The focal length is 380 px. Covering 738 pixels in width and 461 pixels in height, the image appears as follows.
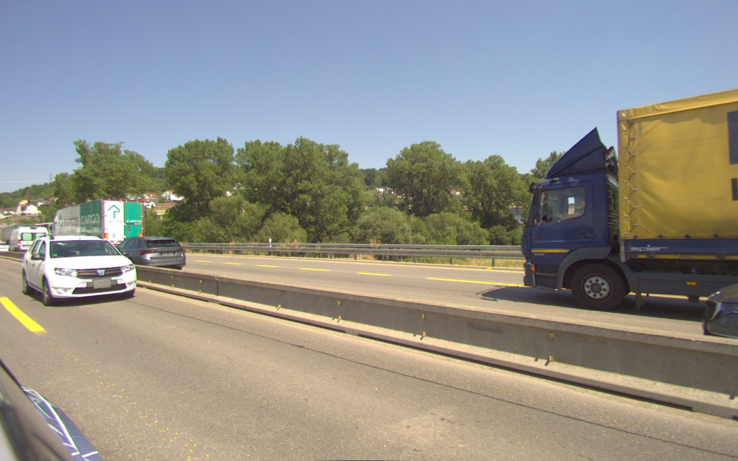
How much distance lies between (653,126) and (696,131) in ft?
1.90

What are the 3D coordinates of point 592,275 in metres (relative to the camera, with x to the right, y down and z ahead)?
(4.59, 0.90, 7.69)

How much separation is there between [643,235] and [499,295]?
300 centimetres

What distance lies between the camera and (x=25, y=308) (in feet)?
25.3

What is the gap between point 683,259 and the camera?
22.1 ft

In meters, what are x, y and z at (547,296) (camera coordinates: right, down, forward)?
(4.01, 1.41, 8.35)

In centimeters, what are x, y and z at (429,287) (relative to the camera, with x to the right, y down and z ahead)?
(173, 147, 1003)

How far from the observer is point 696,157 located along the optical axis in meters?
6.12

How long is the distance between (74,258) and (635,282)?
489 inches

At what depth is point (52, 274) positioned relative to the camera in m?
9.14

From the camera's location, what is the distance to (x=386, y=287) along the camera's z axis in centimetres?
1020

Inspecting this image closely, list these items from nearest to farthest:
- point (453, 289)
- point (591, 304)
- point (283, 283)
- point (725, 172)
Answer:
point (725, 172) → point (591, 304) → point (453, 289) → point (283, 283)

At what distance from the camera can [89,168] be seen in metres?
79.7

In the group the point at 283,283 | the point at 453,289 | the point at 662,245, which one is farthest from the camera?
the point at 283,283

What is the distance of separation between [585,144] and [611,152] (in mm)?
477

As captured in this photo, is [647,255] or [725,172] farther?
[647,255]

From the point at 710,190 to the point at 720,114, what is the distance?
3.78ft

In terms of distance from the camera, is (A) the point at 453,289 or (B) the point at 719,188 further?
(A) the point at 453,289

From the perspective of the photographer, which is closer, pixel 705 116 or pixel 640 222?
pixel 705 116

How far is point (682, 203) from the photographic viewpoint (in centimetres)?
622

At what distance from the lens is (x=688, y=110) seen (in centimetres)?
626

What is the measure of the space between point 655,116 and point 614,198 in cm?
144

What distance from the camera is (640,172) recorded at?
7.87 m
